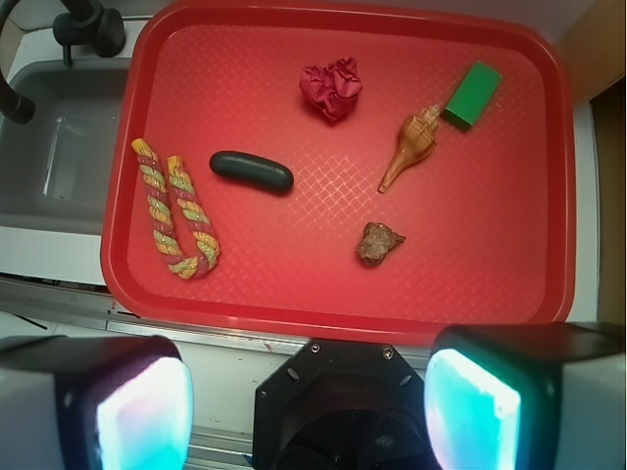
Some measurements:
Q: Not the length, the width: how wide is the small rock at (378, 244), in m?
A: 0.034m
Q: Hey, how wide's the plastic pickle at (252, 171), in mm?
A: 24mm
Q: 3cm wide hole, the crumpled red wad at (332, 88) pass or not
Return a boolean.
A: false
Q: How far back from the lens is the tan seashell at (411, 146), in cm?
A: 26.5cm
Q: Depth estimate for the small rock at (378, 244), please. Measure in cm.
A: 24.8cm
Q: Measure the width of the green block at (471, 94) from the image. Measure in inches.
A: 1.2in
